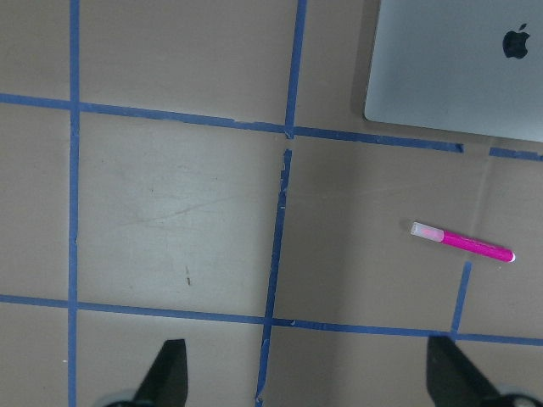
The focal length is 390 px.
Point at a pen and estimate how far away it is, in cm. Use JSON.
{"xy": [462, 242], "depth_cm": 47.6}
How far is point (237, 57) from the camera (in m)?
0.434
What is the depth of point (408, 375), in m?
0.523
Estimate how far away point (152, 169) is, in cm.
45.6
